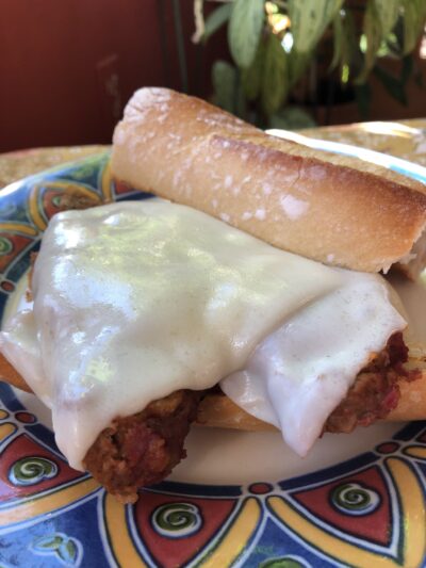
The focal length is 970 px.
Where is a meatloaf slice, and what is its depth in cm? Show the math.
Pixel: (143, 445)
Edge pixels: (101, 483), (200, 393)
Size in pixels = sqrt((200 - 101)^2 + (483 - 393)^2) = 134 px
True size ≈ 5.2 cm
Depth = focal length * true size / size in pixels = 970 * 5.2 / 134 = 37.6 cm
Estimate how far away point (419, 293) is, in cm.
46.8
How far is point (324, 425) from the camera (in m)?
0.383
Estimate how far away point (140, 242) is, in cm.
44.7
